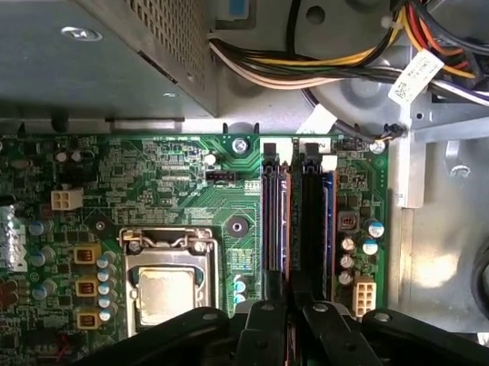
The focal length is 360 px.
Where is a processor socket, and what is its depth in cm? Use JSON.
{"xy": [171, 266], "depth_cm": 19.4}
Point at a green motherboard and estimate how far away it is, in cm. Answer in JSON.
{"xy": [82, 221], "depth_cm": 19.6}
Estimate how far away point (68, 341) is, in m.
0.202
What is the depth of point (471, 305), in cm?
21.3
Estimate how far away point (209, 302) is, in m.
0.195
